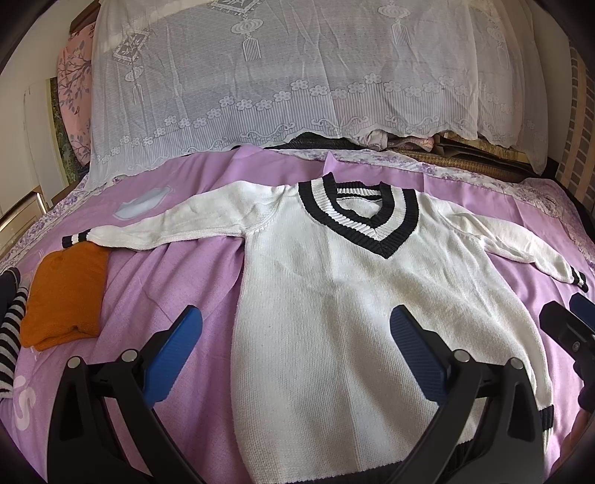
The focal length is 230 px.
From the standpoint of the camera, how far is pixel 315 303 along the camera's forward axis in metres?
0.214

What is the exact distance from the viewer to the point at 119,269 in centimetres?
24.9

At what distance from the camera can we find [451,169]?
0.478 m

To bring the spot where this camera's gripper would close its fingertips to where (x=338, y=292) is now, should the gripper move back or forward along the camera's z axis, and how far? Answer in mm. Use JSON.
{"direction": "forward", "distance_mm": 83}

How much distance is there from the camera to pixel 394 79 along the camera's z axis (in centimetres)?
49.1

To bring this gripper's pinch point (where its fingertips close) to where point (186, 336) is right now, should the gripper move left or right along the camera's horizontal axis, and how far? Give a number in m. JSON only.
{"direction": "left", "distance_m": 0.050}

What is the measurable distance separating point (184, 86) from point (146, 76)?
0.609 ft

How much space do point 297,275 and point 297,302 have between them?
0.038 meters

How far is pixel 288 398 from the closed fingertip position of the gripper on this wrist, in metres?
0.080

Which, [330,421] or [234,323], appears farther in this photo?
[234,323]

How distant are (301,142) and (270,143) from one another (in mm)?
99

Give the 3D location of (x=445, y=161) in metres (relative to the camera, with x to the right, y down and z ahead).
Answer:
(0.471, -0.259, 0.576)

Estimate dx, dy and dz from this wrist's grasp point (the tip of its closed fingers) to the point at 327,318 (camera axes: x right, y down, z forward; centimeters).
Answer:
(2.9, 3.3, 6.7)

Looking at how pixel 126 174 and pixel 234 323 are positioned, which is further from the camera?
pixel 126 174

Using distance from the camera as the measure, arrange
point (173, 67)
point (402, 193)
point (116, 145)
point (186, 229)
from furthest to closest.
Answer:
point (116, 145), point (173, 67), point (402, 193), point (186, 229)

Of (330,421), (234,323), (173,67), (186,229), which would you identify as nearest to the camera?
(330,421)

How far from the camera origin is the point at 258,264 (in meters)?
0.254

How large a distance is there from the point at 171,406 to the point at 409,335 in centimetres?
16.9

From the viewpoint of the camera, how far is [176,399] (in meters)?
0.127

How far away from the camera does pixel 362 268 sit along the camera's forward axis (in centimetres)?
25.4

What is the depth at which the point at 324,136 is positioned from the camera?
655mm

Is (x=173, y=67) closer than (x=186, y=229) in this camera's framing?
No

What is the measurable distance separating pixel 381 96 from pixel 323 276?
23.33 inches

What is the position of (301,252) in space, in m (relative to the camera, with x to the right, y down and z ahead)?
(0.007, 0.011, 0.277)

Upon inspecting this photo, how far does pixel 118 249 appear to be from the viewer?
28.4cm

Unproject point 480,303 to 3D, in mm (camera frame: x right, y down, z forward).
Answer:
(205, 66, 187)

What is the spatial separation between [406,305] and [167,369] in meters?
0.208
